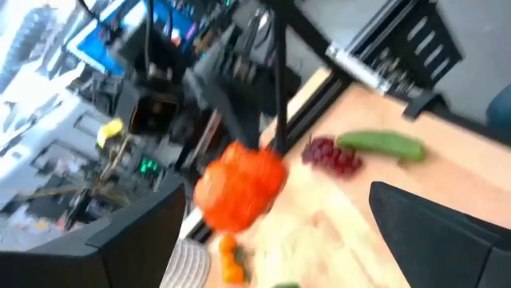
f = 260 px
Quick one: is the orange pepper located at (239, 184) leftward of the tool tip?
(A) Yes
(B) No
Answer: (A)
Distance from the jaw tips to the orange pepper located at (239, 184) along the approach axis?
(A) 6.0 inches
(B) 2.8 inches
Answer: (B)
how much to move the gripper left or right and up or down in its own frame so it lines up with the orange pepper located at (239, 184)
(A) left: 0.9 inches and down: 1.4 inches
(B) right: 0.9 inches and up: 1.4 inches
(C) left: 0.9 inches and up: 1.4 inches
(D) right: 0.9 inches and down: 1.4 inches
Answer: (A)
